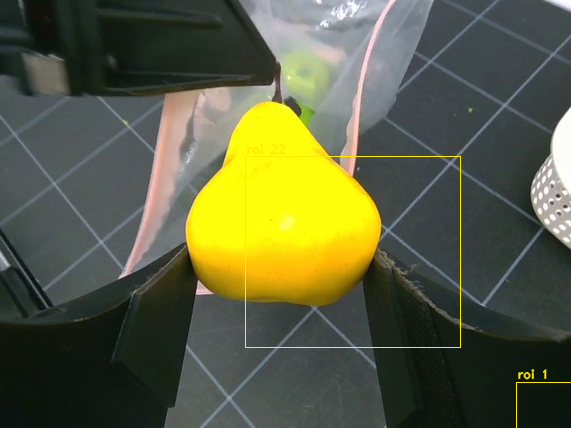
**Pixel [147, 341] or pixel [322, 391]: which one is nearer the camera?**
pixel [147, 341]

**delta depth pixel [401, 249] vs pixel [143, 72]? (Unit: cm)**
22.5

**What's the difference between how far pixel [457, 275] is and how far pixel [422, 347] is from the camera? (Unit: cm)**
24.6

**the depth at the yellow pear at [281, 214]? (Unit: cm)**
11.1

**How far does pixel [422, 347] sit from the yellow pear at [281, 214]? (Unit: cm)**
5.4

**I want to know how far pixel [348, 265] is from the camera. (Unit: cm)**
11.7

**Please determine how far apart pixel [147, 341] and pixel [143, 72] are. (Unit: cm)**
8.8

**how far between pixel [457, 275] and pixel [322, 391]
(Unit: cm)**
16.5

